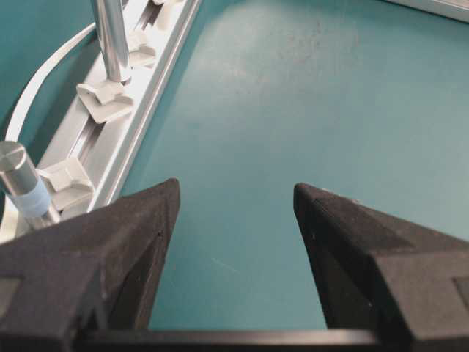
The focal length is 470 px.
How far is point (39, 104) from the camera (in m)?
0.25
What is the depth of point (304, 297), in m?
0.21
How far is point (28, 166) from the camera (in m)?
0.14
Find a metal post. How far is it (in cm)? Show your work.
Location: (106, 10)
Opposite edges: (99, 42), (125, 38)
Apparent span = √((125 - 99)² + (42 - 38)²) = 26 px
True span ≈ 1.1 cm
Distance from the camera = focal length · true span / apparent span = 470 · 1.1 / 26 = 19.9 cm
